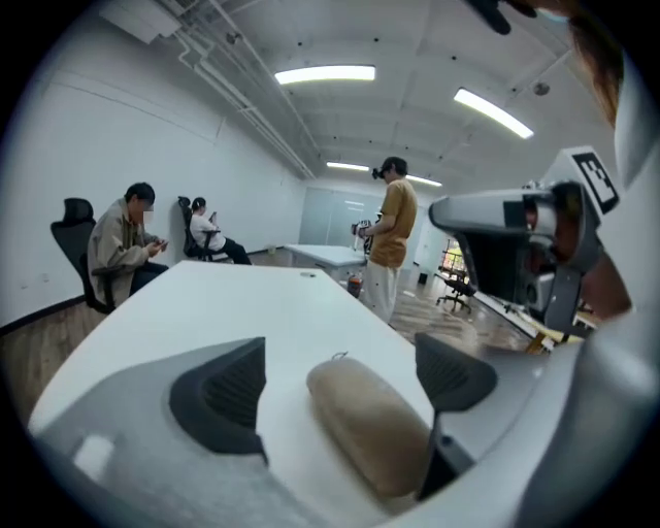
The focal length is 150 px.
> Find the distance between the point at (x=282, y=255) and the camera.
Estimated at 367.9 cm.
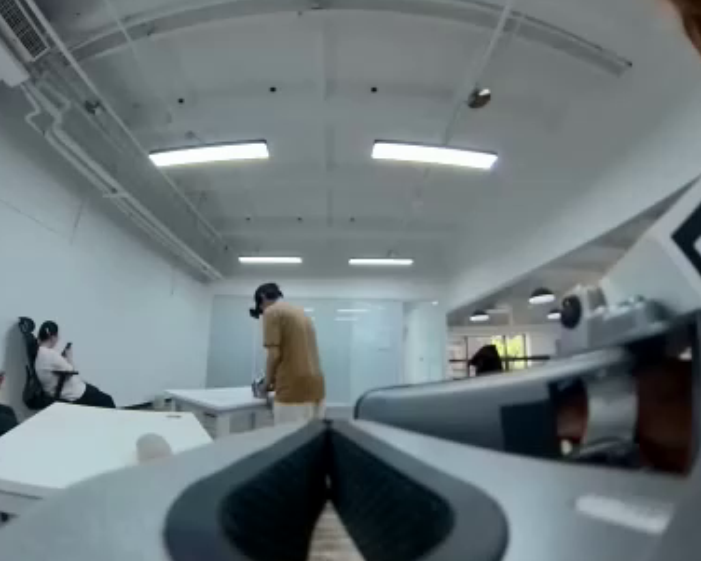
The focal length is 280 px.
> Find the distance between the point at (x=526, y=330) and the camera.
Estimated at 618.8 cm.
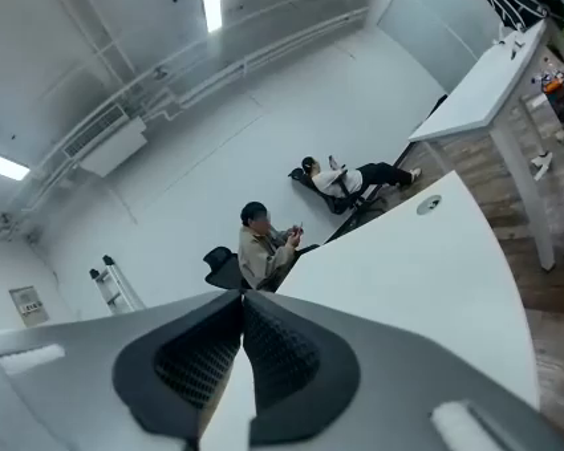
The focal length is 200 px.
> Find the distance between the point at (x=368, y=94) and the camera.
Estimated at 293.1 cm.
